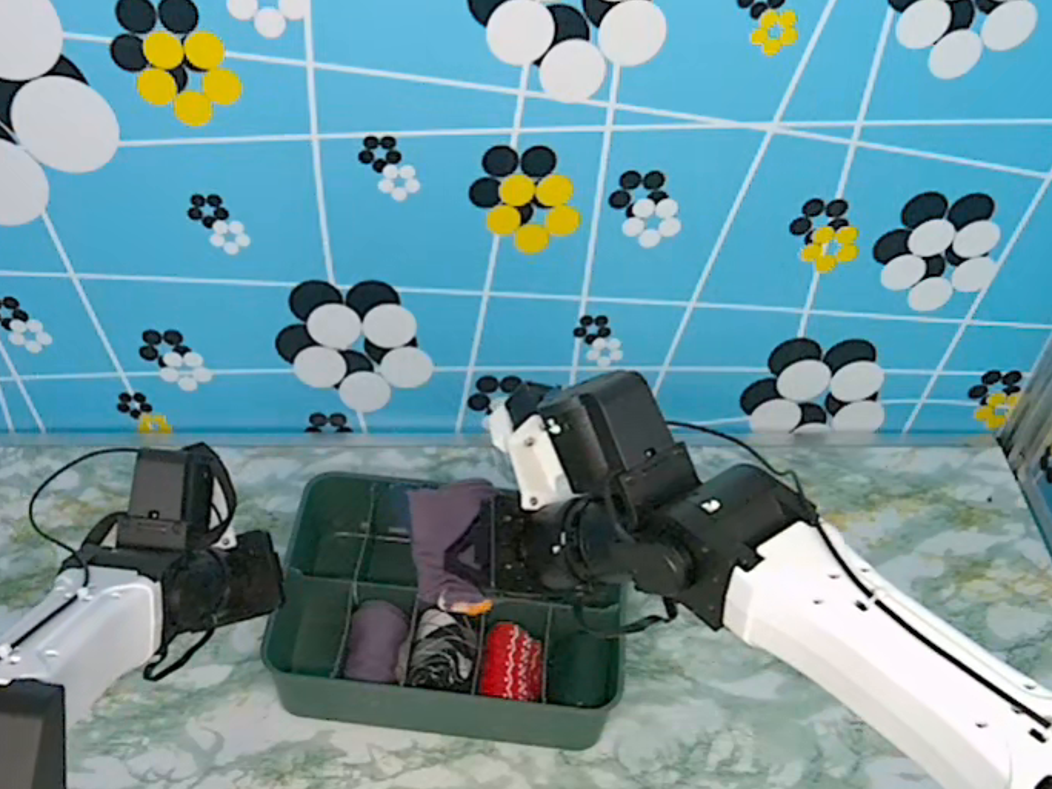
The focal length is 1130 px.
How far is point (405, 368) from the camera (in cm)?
119.8
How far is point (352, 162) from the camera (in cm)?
102.1
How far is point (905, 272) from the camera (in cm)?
110.4
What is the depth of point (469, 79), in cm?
95.8
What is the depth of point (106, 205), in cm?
104.8
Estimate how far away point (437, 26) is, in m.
0.925
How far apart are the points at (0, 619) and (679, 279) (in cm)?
73.6
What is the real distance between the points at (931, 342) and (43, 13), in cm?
89.4
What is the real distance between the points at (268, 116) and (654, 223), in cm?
37.3
